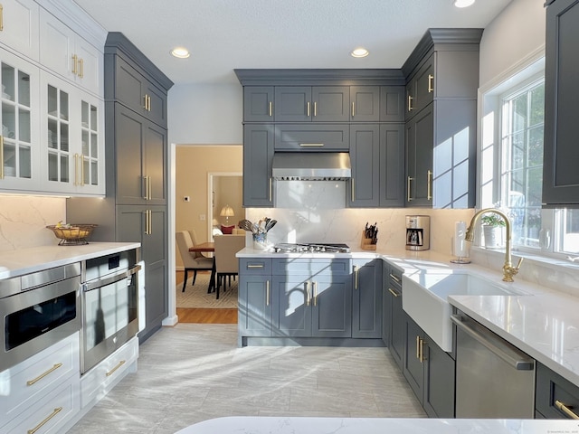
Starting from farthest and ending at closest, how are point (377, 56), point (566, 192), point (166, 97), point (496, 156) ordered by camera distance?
point (166, 97)
point (377, 56)
point (496, 156)
point (566, 192)

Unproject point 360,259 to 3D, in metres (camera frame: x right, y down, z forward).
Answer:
(0.68, 0.41, 3.30)

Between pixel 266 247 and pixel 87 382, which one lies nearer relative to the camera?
pixel 87 382

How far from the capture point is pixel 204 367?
2.92 m

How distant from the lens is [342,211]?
3900 mm

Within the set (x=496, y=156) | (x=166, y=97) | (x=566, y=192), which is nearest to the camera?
(x=566, y=192)

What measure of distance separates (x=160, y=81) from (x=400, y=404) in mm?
3670

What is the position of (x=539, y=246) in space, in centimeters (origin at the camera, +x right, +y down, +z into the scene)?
(159, 19, 221)

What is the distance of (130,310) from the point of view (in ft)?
9.09

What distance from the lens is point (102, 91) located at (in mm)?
2840

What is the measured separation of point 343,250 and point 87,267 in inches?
87.0

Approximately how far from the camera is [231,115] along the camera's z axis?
3.91 meters

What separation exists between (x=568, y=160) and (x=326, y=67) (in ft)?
8.41

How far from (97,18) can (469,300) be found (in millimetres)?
3081

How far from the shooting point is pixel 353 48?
305cm

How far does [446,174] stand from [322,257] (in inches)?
51.0

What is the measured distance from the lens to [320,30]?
273cm

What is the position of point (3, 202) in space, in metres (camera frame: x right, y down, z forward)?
(-1.90, -0.09, 2.31)

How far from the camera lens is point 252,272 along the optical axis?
3.32m

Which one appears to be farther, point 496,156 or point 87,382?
point 496,156

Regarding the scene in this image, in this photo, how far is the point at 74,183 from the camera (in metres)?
2.51

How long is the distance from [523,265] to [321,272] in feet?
5.37

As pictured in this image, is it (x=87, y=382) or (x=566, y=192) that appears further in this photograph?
(x=87, y=382)
